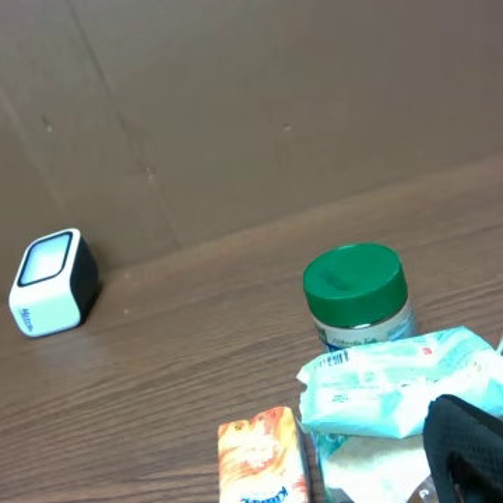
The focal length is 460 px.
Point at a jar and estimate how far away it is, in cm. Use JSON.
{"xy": [355, 280], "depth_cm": 29.1}
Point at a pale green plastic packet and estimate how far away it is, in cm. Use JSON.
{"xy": [373, 383], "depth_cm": 25.8}
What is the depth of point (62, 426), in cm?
40.9
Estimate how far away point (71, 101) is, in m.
0.578
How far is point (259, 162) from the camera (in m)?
0.594
